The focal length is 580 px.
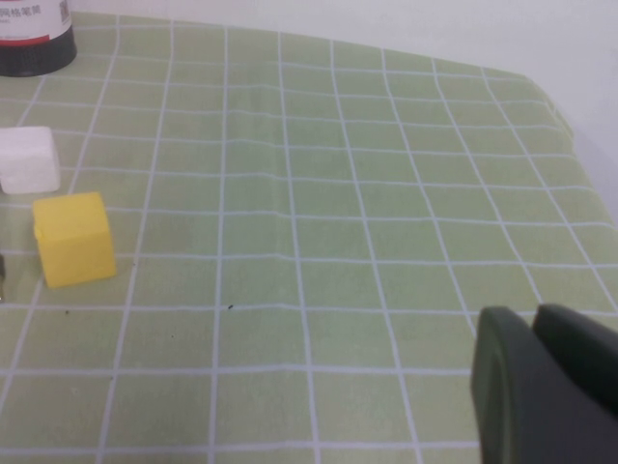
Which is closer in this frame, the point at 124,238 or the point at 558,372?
the point at 558,372

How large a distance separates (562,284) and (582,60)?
0.325 meters

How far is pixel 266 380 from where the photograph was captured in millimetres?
296

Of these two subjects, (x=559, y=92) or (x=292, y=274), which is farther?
(x=559, y=92)

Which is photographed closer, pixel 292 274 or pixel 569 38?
pixel 292 274

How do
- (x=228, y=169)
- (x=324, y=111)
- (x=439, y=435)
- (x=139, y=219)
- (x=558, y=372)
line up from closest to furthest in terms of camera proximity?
(x=558, y=372) → (x=439, y=435) → (x=139, y=219) → (x=228, y=169) → (x=324, y=111)

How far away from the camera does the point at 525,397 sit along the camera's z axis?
0.082m

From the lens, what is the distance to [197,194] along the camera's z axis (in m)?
0.397

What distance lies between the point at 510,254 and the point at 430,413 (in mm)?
147

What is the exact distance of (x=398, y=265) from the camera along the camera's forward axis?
37.2cm

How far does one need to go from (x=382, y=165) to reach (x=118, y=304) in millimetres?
231

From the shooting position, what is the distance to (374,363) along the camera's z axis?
313 millimetres

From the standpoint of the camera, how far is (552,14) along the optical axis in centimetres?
56.3

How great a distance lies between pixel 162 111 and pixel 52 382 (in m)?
0.252

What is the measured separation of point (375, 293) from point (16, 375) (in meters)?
0.197

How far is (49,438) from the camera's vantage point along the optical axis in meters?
0.260

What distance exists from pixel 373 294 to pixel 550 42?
386 millimetres

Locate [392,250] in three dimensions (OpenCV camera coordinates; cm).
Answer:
(6.0, 0.8, 38.2)

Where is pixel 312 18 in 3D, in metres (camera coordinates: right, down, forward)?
(0.011, -0.214, 0.570)

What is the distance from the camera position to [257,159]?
1.432 feet

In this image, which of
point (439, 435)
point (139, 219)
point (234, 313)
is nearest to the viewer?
point (439, 435)

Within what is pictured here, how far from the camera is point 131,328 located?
309 mm

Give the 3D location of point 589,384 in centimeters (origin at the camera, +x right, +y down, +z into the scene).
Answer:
(4.2, 2.1, 8.5)
